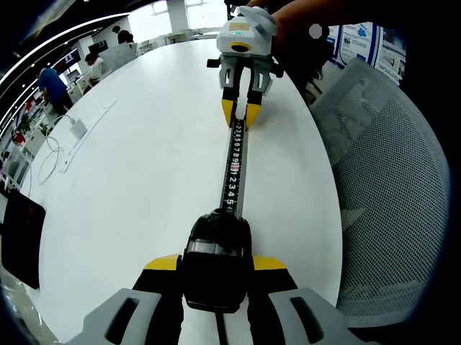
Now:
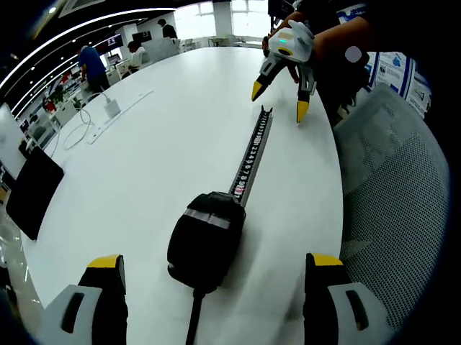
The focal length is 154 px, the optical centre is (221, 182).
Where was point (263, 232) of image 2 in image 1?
[264, 233]
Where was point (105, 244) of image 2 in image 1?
[108, 280]
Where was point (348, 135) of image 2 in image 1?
[326, 115]
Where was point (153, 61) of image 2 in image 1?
[113, 69]
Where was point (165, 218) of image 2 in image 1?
[161, 242]
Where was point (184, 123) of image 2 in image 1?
[154, 131]
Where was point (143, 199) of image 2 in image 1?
[132, 225]
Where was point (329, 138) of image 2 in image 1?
[307, 120]
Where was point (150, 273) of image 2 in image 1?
hidden
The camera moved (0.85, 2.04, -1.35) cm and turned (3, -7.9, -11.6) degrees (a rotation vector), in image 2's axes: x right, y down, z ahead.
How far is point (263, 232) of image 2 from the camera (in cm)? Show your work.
Match in image 1: (264, 233)
Lens distortion: small
Corrected for the turn = (264, 233) rotated by (-3, 7.9, 11.6) degrees = (276, 255)
Disparity in y = 255 - 232 = 23 px
Pixels from centre = 255 - 182 = 73 px
Depth = (focal length × move down - pixels from centre × move ahead) / disparity = (154 × 2.04 - 73 × (-1.35)) / 23 = (314.16 - (-98.55)) / 23 = 412.71 / 23 = 17.9 cm
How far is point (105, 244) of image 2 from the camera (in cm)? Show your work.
Match in image 1: (108, 280)
Lens distortion: too large to triangulate
Estimated depth ≈ 16.3 cm
